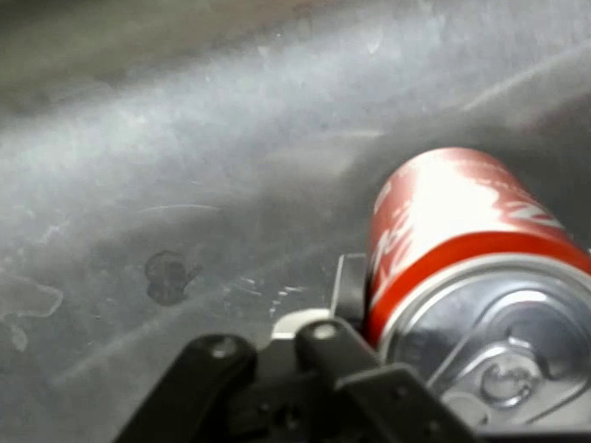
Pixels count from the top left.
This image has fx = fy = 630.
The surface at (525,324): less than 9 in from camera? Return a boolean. true
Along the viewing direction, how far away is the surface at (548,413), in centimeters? 12.6
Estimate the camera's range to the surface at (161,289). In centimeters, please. 25.6
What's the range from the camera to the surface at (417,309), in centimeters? 12.3
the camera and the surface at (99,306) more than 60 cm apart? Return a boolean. false
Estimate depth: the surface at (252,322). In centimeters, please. 25.5
